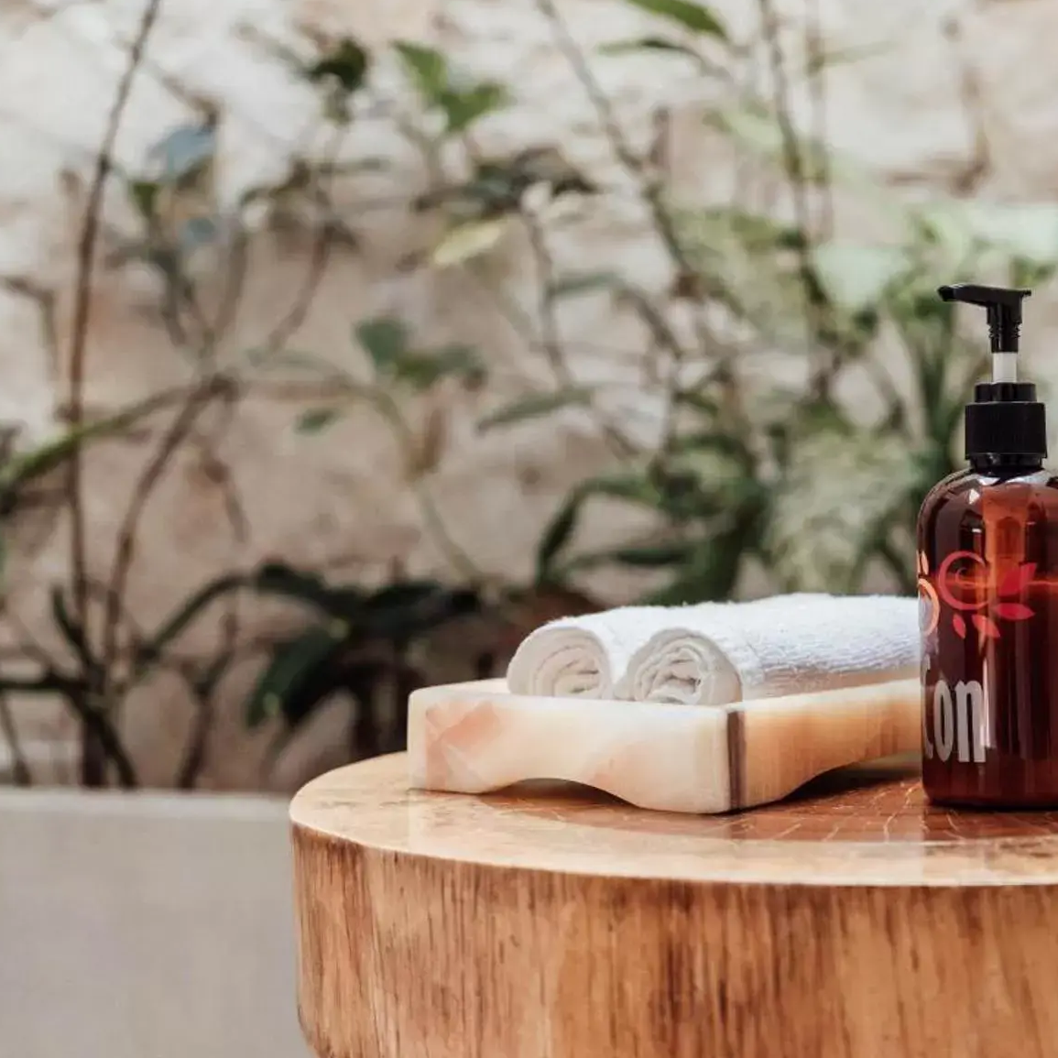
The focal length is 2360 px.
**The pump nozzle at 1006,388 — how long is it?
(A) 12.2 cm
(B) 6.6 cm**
B

